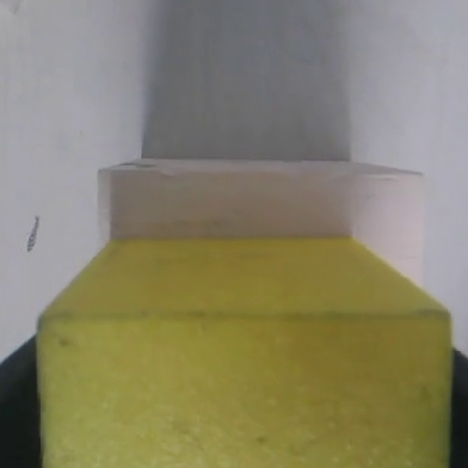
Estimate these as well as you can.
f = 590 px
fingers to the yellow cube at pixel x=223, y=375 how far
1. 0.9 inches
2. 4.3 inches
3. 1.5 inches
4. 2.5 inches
3
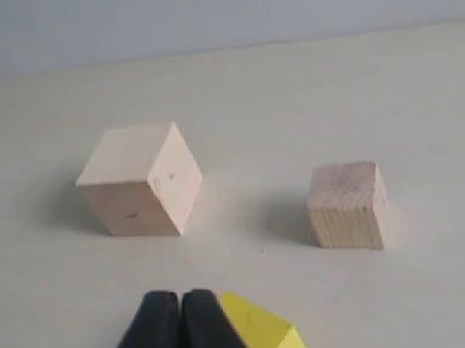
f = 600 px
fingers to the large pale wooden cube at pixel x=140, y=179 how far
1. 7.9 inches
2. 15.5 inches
2
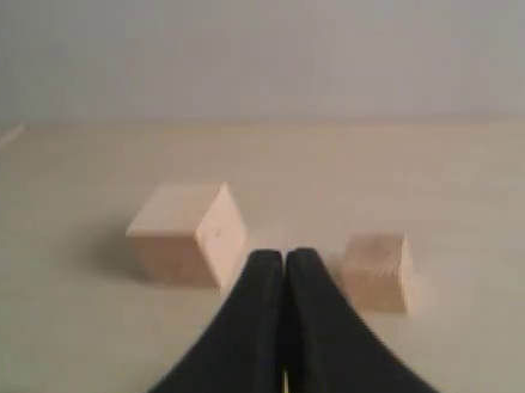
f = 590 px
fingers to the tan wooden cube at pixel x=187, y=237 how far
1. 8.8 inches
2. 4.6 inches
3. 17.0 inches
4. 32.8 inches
3
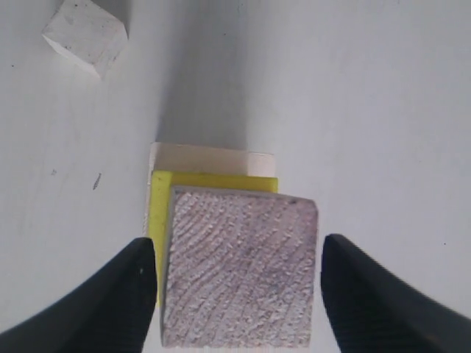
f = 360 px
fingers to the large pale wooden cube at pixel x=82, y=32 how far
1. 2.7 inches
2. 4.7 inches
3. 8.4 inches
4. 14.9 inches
3
